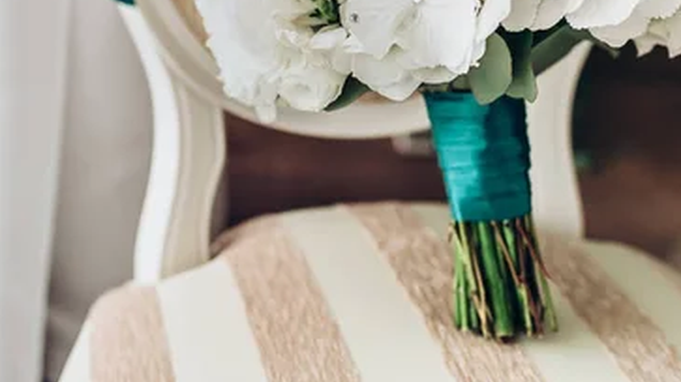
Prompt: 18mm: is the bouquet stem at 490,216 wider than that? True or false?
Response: True

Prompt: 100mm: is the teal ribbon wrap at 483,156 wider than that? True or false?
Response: False

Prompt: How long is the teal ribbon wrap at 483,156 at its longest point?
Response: 71mm

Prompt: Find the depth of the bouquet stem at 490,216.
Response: 1014mm

